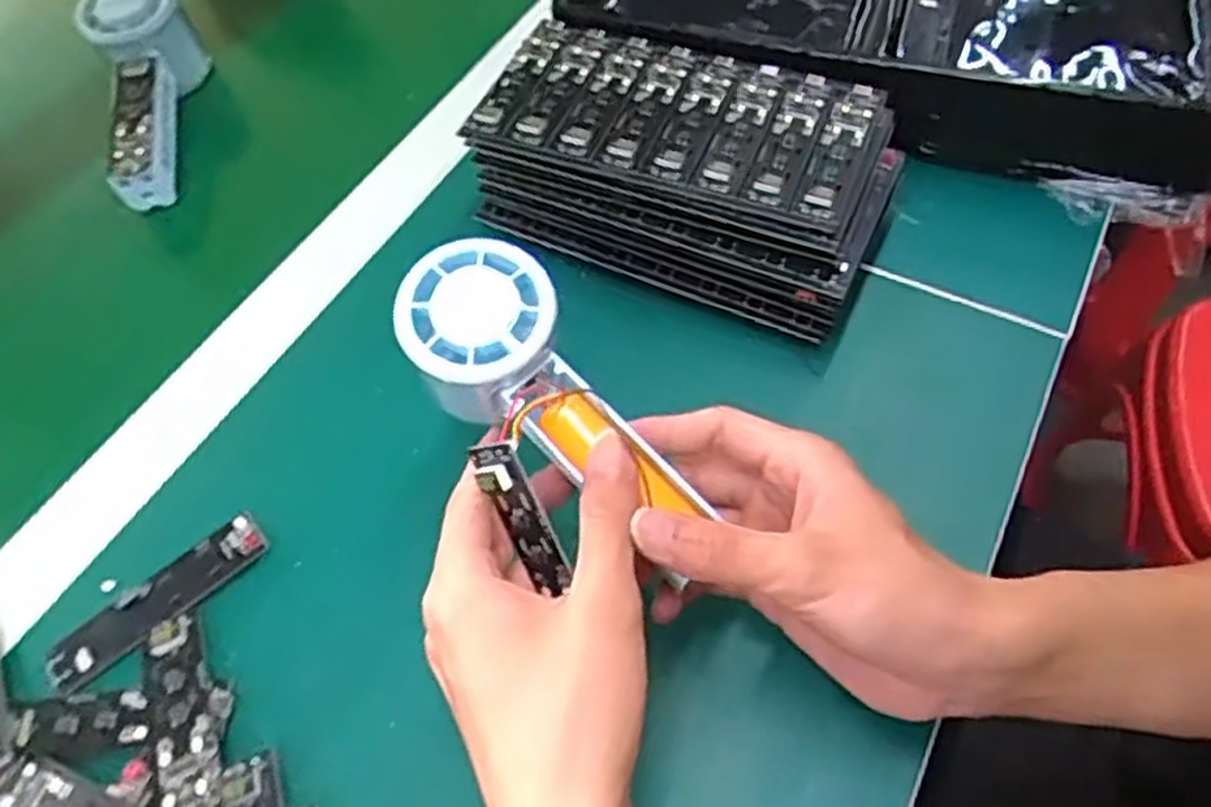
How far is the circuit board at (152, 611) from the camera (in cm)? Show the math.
Edges: (48, 680), (258, 526)
Physical size ≈ 10.9 cm
Size in the image = sqrt((258 - 48)^2 + (680 - 526)^2) = 260 px
Focal length ≈ 920 px
Depth = focal length * physical size / size in the image = 920 * 10.9 / 260 = 38.6 cm
